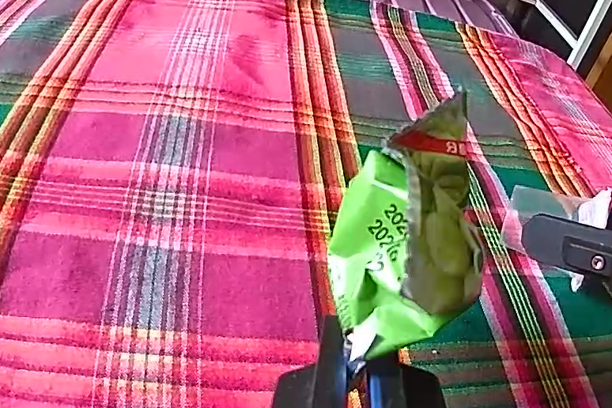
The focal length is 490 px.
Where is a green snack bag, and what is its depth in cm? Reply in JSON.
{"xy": [402, 257], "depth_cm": 8.3}
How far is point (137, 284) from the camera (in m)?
0.15
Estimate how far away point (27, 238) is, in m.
0.14
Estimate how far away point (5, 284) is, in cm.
13.1
